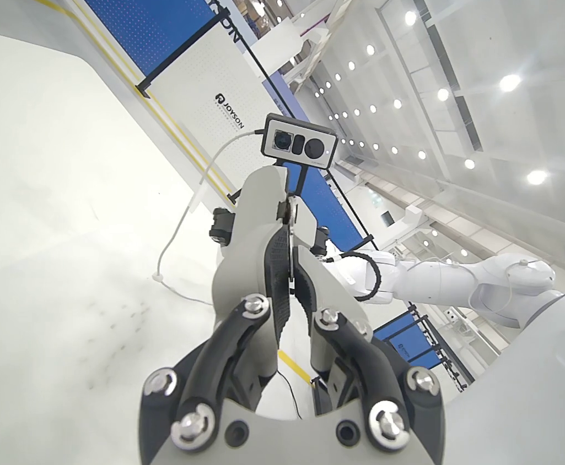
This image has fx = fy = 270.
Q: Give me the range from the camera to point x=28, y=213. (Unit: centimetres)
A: Around 27.5 centimetres.
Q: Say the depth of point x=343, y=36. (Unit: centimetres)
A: 878.8 centimetres or so.
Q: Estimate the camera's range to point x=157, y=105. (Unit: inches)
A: 114.8 inches from the camera.
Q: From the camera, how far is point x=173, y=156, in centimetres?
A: I'd estimate 264.5 centimetres.
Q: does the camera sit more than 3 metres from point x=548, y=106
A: yes
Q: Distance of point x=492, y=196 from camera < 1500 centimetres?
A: yes
